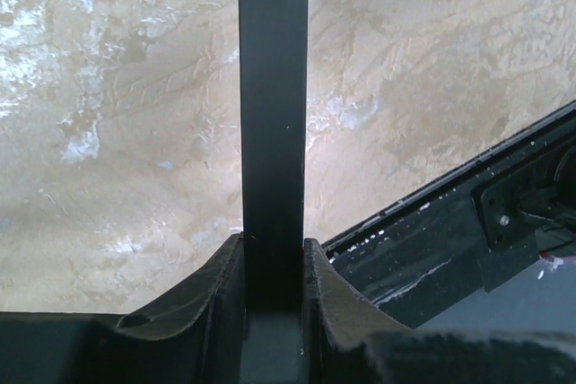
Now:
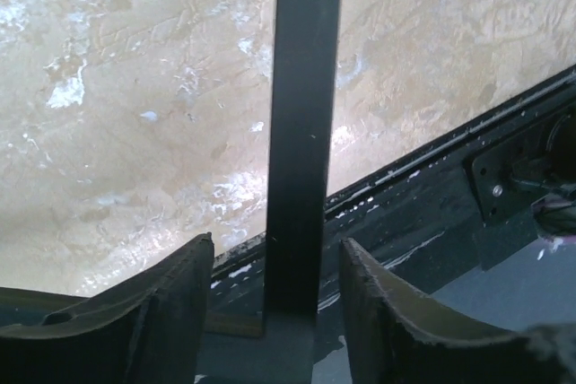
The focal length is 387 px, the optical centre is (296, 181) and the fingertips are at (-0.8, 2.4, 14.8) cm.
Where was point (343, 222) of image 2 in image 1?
[354, 254]
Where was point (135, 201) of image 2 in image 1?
[152, 248]
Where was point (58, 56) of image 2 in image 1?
[72, 110]
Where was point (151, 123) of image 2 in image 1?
[167, 172]
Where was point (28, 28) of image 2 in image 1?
[40, 84]
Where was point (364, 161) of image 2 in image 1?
[377, 197]
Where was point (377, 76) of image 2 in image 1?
[392, 115]
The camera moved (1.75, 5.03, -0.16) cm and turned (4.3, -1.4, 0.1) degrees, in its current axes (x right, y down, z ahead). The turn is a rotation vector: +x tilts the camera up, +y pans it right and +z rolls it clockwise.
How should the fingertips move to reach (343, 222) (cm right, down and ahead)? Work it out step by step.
Match in image 1: (354, 254)
Lens distortion: small
Without the rotation = (354, 254) rotated by (-4.3, 1.4, -0.1) degrees = (365, 285)
Parallax in y = 285 - 222 = 63 px
Pixels from centre = 285 - 181 = 104 px
Depth = (focal length * move down - pixels from centre * move ahead) / parallax = (387 * 5.03 - 104 * (-0.16)) / 63 = (1946.61 - (-16.64)) / 63 = 1963.25 / 63 = 31.2 cm
Right of the camera = (x - centre x) * depth / focal length = (343 - 296) * 31.2 / 387 = 3.8 cm
Down from the camera = (y - centre y) * depth / focal length = (222 - 181) * 31.2 / 387 = 3.3 cm
Offset = (right, down, depth) - fingertips = (3.8, 3.3, 31.2) - (-0.8, 2.4, 14.8) = (4.6, 0.9, 16.4) cm
If I closed now, would that point be between the fingertips? no
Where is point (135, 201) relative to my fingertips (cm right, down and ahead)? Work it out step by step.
Match in image 1: (152, 248)
Lens distortion: small
Without the rotation = (152, 248) rotated by (-4.3, 1.4, -0.1) degrees = (161, 278)
Parallax in y = 278 - 201 = 77 px
Pixels from centre = 278 - 181 = 97 px
Depth = (focal length * move down - pixels from centre * move ahead) / parallax = (387 * 5.03 - 97 * (-0.16)) / 77 = (1946.61 - (-15.52)) / 77 = 1962.13 / 77 = 25.5 cm
Right of the camera ≈ -10.8 cm
Down from the camera ≈ 1.3 cm
Offset = (right, down, depth) - fingertips = (-10.8, 1.3, 25.5) - (-0.8, 2.4, 14.8) = (-10.0, -1.1, 10.7) cm
If I closed now, would that point be between the fingertips? no
